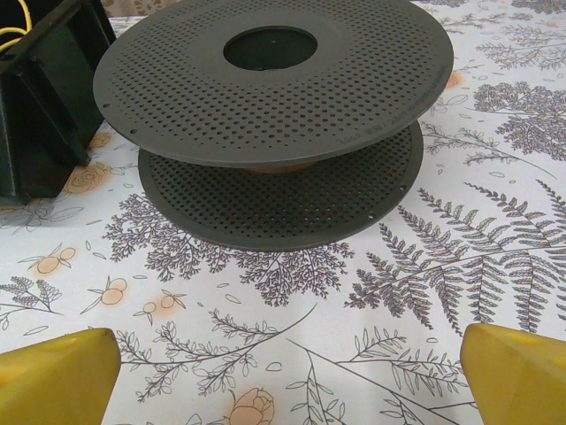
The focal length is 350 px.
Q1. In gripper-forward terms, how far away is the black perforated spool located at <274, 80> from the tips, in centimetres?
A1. 11.6 centimetres.

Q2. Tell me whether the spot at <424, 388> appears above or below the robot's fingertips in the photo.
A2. Below.

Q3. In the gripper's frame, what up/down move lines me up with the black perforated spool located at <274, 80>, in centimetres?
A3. Up 5.9 centimetres.

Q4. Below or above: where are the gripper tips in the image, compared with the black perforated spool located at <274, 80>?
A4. Below.

